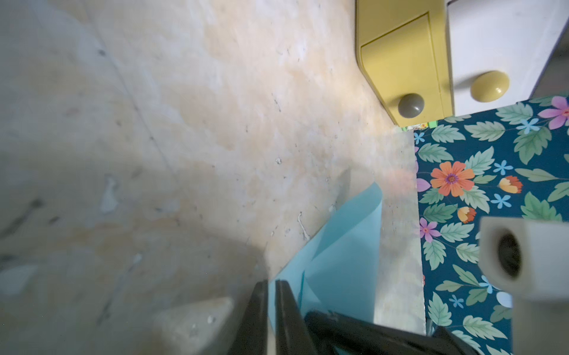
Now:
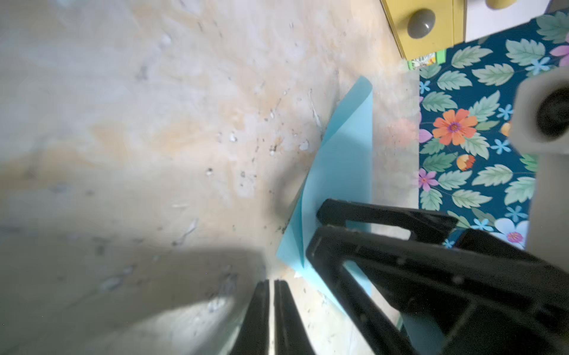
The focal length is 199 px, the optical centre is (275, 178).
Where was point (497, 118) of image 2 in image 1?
[494, 173]
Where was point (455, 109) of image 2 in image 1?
[451, 161]
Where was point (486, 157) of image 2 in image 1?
[487, 211]
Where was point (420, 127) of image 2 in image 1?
[418, 176]
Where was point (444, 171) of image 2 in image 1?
[445, 222]
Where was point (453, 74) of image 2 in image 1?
[446, 127]
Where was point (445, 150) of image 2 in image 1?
[445, 201]
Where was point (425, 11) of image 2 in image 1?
[414, 97]
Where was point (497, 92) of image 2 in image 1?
[491, 148]
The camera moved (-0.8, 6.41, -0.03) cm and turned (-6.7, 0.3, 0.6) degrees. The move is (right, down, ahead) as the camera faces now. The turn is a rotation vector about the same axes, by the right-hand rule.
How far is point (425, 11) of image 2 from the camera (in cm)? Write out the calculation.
In image 1: (414, 97)
Lens distortion: small, but non-square pixels can throw off triangulation
Depth by eye ≈ 24.3 cm
